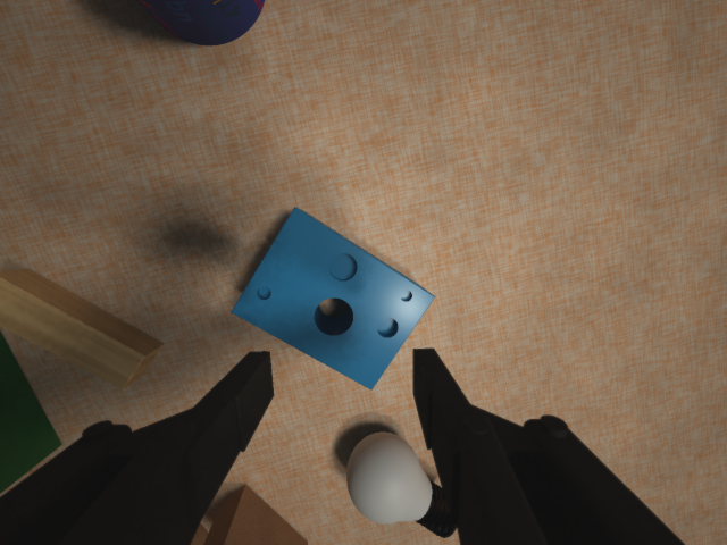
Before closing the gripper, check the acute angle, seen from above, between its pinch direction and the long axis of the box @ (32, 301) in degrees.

37°

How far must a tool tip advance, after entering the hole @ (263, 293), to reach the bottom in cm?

0.5 cm

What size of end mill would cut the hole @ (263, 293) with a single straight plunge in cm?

0.7 cm

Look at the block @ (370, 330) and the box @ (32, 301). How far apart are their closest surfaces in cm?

6.3 cm

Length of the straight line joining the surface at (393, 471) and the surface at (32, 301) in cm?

22.4 cm

